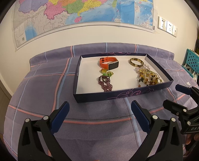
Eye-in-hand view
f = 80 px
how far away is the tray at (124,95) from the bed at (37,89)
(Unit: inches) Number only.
10.0
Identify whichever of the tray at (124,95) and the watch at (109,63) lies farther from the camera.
watch
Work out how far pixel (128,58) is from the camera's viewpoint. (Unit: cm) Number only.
30.0
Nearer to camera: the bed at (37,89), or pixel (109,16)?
bed at (37,89)
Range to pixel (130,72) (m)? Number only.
0.239
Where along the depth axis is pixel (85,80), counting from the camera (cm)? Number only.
21.3
